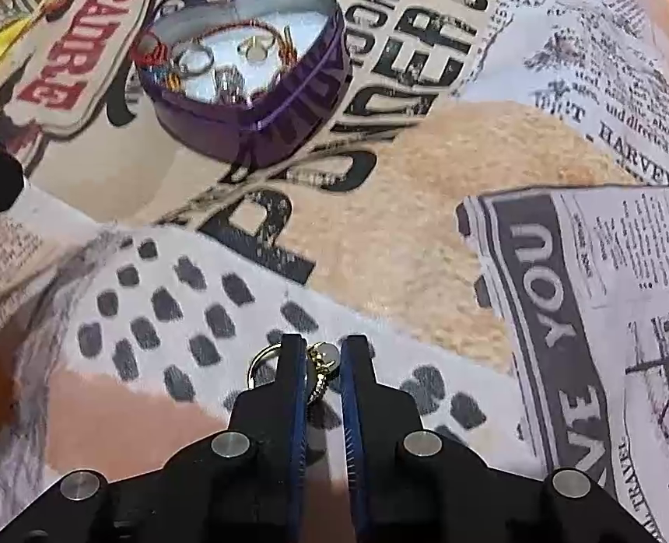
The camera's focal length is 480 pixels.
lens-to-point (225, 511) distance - 6.9 centimeters
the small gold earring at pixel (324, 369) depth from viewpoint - 13.1 centimeters
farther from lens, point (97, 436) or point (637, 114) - point (637, 114)
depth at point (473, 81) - 20.7 centimeters
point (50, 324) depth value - 13.5 centimeters
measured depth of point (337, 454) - 11.8 centimeters
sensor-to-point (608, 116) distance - 18.2 centimeters
